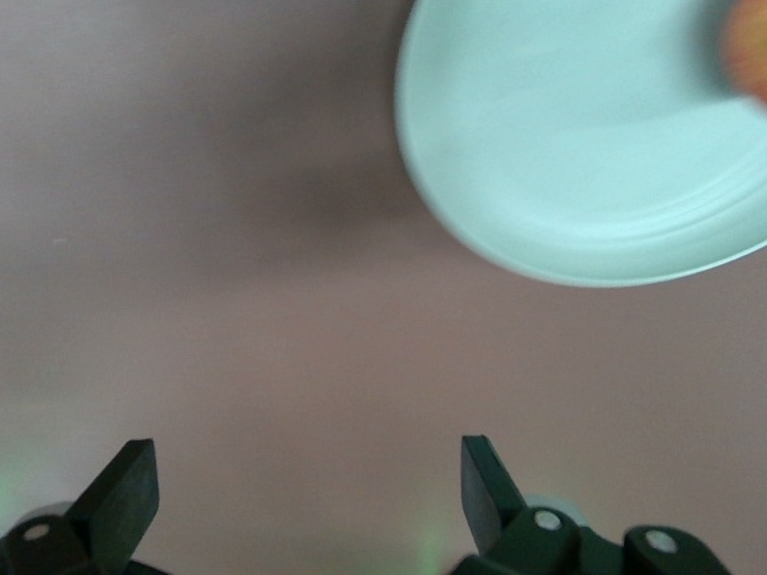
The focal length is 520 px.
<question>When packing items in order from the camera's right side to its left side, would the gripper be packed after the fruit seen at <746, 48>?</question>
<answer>yes</answer>
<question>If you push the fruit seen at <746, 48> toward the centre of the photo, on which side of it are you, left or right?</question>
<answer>right</answer>
